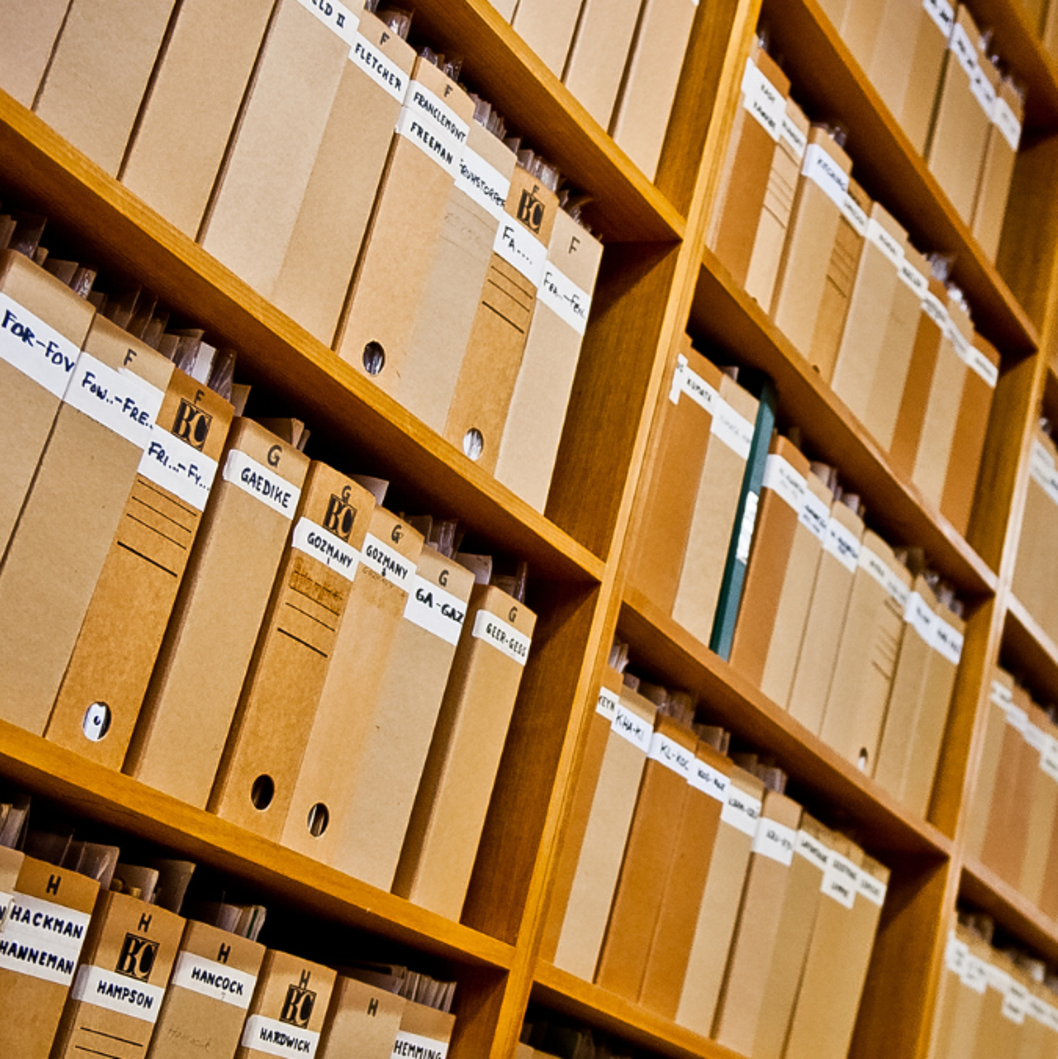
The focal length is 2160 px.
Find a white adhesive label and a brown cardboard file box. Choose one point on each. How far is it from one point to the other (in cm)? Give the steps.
White adhesive label: at (118, 993), depth ≈ 183.7 cm
Brown cardboard file box: at (218, 616), depth ≈ 191.9 cm
Difference across the image ≈ 32.6 cm
Depth difference = 191.9 − 183.7 = 8.2 cm
Distance = √(difference across the image² + depth difference²) = √(32.6² + 8.2²) = 33.6 cm
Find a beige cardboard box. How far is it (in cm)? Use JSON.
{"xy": [141, 575], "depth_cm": 185.6}
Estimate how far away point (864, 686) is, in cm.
286.7
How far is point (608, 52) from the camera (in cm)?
237.5
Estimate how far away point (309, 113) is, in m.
1.998
